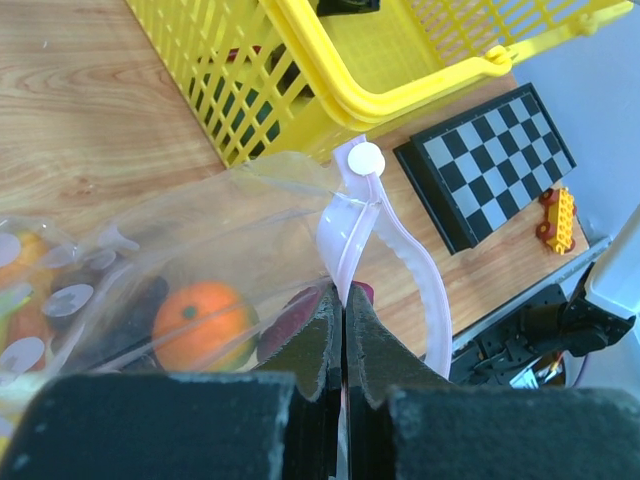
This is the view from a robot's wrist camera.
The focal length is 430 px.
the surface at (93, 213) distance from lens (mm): 375
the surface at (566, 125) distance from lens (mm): 737
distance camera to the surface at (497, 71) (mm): 283
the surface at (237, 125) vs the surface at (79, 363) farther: surface at (237, 125)
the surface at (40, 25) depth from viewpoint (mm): 396
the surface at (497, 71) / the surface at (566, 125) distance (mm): 561
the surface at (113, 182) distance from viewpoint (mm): 388
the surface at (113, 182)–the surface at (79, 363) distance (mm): 157
